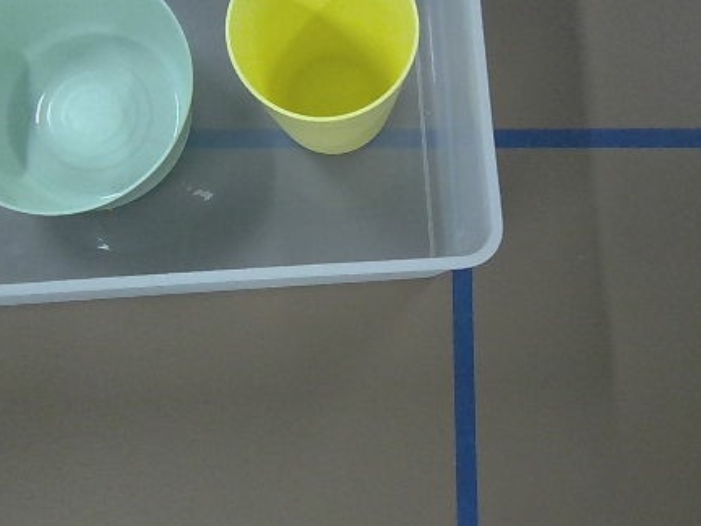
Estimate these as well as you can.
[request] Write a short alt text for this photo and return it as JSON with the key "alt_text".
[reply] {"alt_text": "Top-down view of a green bowl and a yellow cup in a translucent plastic bin on a brown surface with blue tape lines"}
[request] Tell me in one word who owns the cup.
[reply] Unknown
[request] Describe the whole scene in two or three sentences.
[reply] A translucent plastic bin sits on a brown surface marked with strips of blue tape. Inside the bin are a pale green bowl on the left and a yellow cup to its right, and both look empty.
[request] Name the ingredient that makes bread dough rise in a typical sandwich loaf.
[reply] Yeast
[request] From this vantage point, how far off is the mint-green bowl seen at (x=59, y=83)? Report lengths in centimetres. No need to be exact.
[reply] 39 cm
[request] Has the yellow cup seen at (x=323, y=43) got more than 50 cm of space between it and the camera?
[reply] No
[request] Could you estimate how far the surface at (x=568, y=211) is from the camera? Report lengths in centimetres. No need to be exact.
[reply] 37 cm
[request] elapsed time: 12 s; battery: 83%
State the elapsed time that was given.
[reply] The elapsed time is 12 seconds.
